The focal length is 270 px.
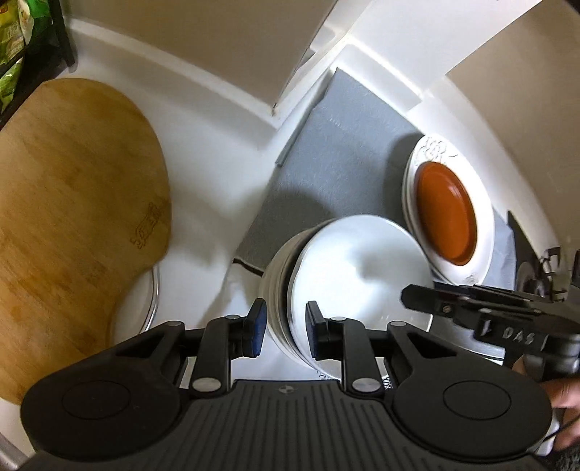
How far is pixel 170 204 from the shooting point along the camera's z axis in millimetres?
228

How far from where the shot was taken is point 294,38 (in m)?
0.15

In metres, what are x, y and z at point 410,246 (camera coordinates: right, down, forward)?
(0.094, 0.003, 0.192)

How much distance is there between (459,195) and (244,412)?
44.0cm

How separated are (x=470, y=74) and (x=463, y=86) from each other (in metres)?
0.03

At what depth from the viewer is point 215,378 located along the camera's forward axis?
0.205 ft

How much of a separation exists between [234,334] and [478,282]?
373 millimetres

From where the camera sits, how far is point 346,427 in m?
0.04

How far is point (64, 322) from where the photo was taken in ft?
0.55

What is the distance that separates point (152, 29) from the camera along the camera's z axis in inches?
6.88

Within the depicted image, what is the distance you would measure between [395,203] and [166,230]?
0.881ft

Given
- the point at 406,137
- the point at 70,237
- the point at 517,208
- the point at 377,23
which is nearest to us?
the point at 70,237

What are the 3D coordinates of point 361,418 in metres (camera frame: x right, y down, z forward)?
(0.015, 0.036, 0.046)

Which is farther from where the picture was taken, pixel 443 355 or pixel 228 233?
pixel 228 233

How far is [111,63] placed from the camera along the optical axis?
0.709ft

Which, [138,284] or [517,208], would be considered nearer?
[138,284]

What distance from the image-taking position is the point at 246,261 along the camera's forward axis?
0.25 meters

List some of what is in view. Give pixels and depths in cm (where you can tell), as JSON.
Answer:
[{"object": "white plate", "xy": [355, 268], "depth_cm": 18.5}, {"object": "orange plate", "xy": [446, 214], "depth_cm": 35.0}, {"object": "wooden cutting board", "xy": [73, 217], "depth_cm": 18.8}, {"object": "glass dish", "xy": [141, 304]}, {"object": "grey mat", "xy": [337, 159], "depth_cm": 30.6}, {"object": "corner ledge", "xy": [279, 117], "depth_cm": 23.7}]
